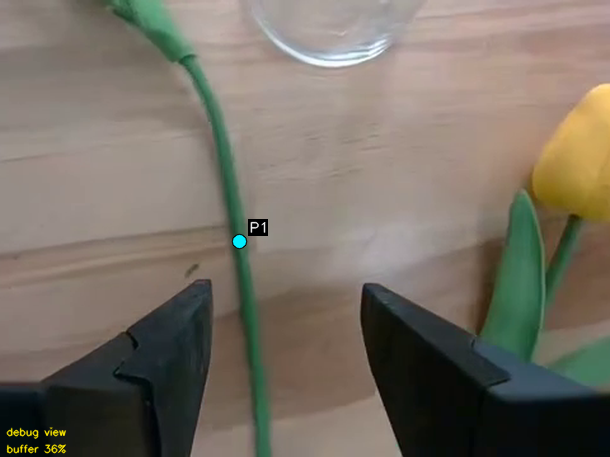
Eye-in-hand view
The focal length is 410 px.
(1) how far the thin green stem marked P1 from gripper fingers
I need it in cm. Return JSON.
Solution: {"estimate_cm": 3.7}
